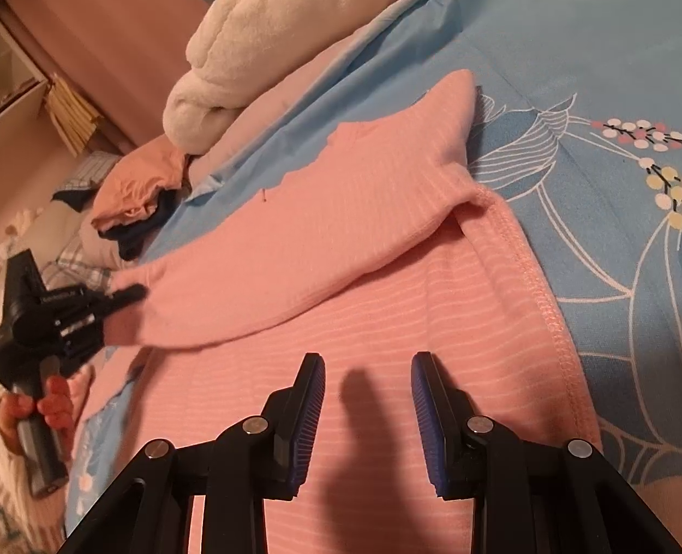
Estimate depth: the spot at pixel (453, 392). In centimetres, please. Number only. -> 8.9
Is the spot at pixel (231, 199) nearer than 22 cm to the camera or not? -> No
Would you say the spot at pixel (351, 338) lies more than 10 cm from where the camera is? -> Yes
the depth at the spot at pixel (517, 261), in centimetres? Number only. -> 10.4
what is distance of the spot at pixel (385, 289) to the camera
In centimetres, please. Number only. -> 15.0
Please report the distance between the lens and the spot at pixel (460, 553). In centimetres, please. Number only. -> 6.6
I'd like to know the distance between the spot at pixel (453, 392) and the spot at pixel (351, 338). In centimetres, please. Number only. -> 6.4
